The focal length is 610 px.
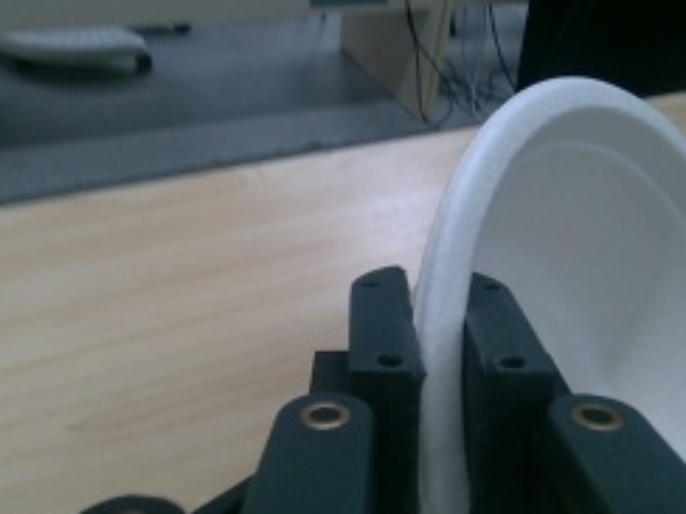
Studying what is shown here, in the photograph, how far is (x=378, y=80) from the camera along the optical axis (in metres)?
2.015

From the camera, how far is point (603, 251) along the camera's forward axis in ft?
0.592

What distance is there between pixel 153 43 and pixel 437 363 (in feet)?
7.387

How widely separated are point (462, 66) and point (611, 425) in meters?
2.224

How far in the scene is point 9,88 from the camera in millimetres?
1788

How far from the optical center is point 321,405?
2.88 inches

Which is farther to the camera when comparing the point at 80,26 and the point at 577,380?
the point at 80,26

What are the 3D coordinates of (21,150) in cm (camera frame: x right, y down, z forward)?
(-79.9, -26.5, 155.4)

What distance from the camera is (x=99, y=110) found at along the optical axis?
1.735 meters

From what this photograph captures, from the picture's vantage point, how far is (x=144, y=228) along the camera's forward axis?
0.388m

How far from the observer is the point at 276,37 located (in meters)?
2.242

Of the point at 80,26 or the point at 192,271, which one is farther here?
the point at 80,26

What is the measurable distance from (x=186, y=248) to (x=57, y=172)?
4.191 feet

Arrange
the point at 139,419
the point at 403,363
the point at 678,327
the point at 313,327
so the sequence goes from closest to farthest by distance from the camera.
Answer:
the point at 403,363 < the point at 678,327 < the point at 139,419 < the point at 313,327

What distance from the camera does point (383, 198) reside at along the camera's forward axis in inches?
17.22

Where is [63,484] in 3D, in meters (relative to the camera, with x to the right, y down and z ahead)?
(-0.117, 0.096, 0.255)

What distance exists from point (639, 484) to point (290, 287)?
12.09 inches

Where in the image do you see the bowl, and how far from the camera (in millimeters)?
(622, 271), 180 millimeters
